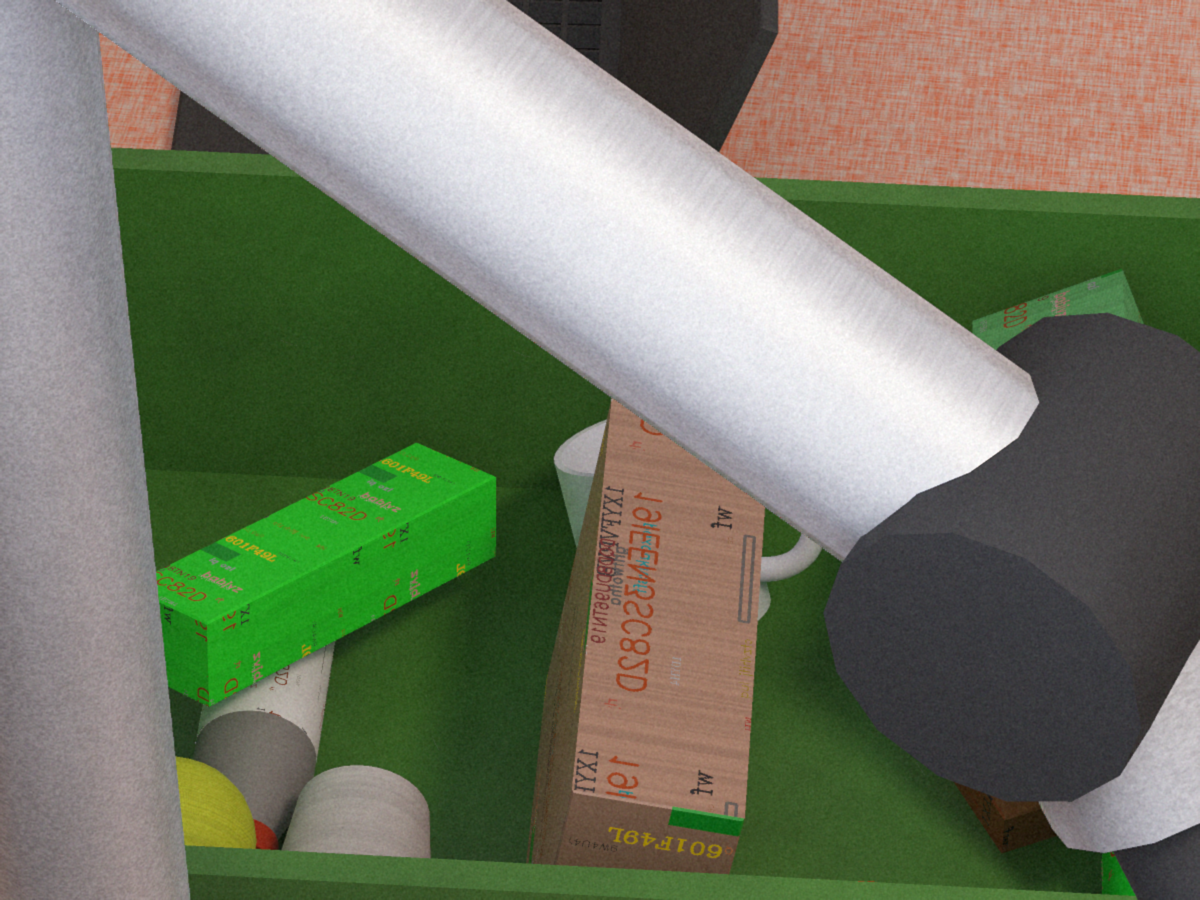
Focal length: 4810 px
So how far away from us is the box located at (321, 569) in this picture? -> 1.9 m
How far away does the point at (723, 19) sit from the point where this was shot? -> 2.1 m
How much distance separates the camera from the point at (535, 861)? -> 1.8 m
